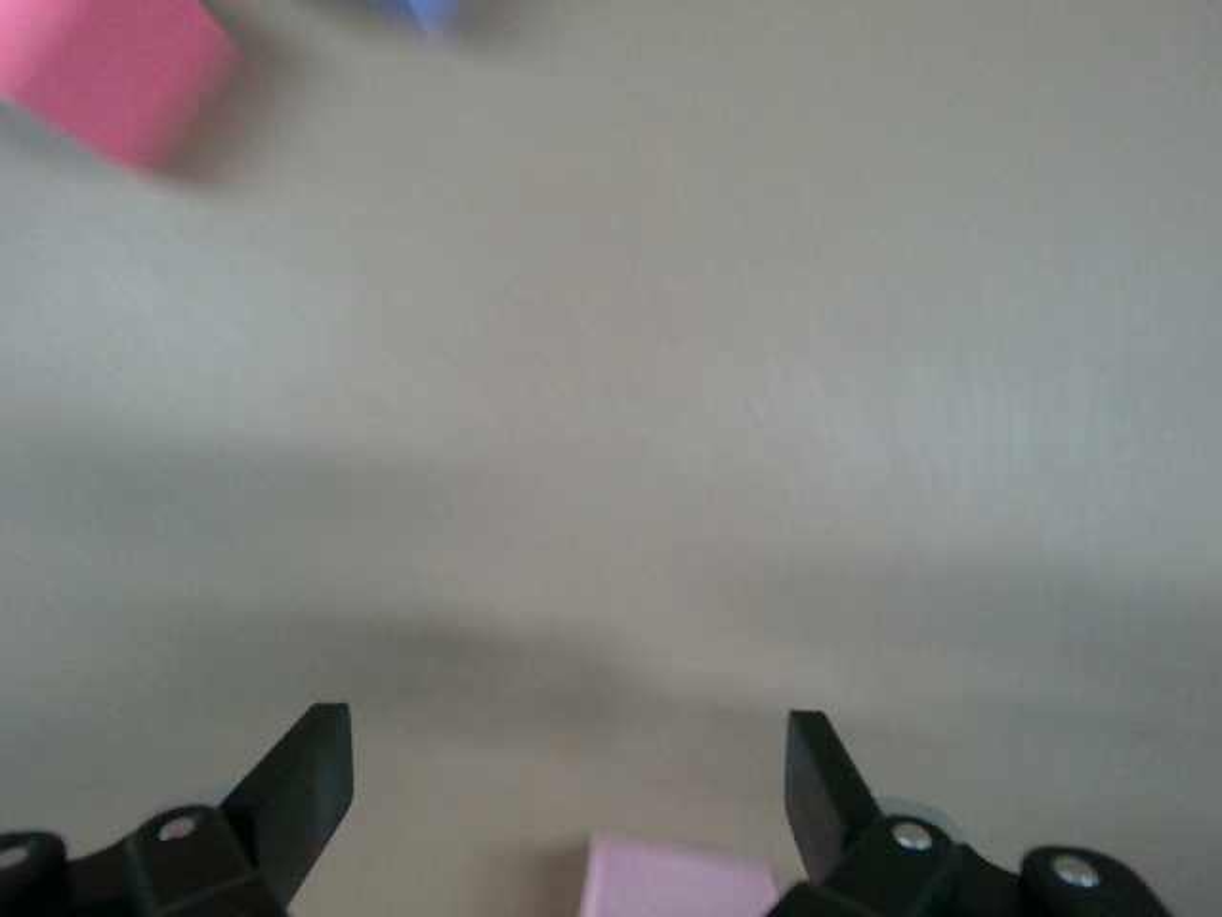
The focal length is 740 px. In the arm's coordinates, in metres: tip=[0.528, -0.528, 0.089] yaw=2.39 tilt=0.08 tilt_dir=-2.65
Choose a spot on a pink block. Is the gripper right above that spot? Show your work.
Pink block: pixel (678, 883)
Spot straight below the gripper: (581, 641)
Offset right in the picture ≈ 0.032 m
Offset up in the picture ≈ -0.082 m
Picture right, in the arm's axes = (cos(yaw), sin(yaw)) = (cos(2.39), sin(2.39)) = (-0.731, 0.683)
Picture up, in the arm's axes = (-sin(yaw), cos(yaw)) = (-0.683, -0.731)
Move = offset right × picture right + offset up × picture up = 0.032 × (-0.731, 0.683) + (-0.082) × (-0.683, -0.731) = (0.033, 0.082) m
Goal = tip + move = (0.528, -0.528) + (0.033, 0.082) = (0.561, -0.446) m
Distance to move = √(0.033² + 0.082²) = 0.088 m
Lined up (within 0.02 m)? 0.088 ≥ 0.02, so no
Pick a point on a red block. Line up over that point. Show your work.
Red block: pixel (105, 77)
Spot straight below the gripper: (581, 641)
Offset right in the picture ≈ -0.140 m
Offset up in the picture ≈ 0.182 m
Picture right, in the arm's axes = (cos(yaw), sin(yaw)) = (cos(2.39), sin(2.39)) = (-0.731, 0.683)
Picture up, in the arm's axes = (-sin(yaw), cos(yaw)) = (-0.683, -0.731)
Move = offset right × picture right + offset up × picture up = -0.140 × (-0.731, 0.683) + 0.182 × (-0.683, -0.731) = (-0.022, -0.229) m
Goal = tip + move = (0.528, -0.528) + (-0.022, -0.229) = (0.506, -0.757) m
Distance to move = √((-0.022)² + (-0.229)²) = 0.230 m
Lined up to begin with (within 0.02 m)? 0.230 ≥ 0.02, so no
